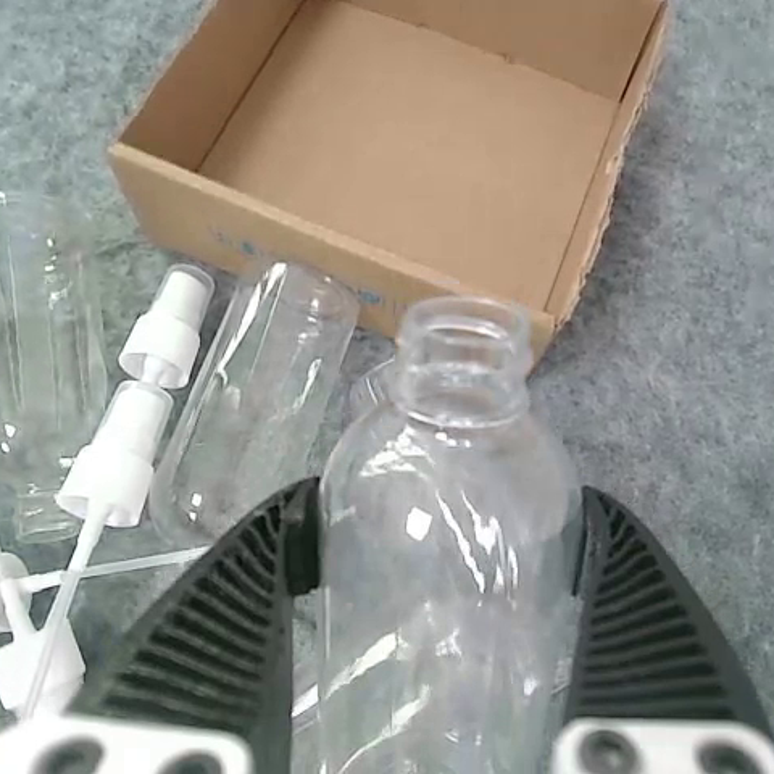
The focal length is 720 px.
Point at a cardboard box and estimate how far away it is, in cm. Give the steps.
Location: (241, 216)
Endpoints: (135, 116), (617, 180)
Apparent size = sqrt((617 - 135)^2 + (180 - 116)^2) = 486 px
True size: about 17.2 cm
Distance from the camera = focal length * true size / apparent size = 720 * 17.2 / 486 = 25.5 cm
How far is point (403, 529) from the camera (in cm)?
13.2
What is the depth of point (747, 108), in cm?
34.6
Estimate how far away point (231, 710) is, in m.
0.083
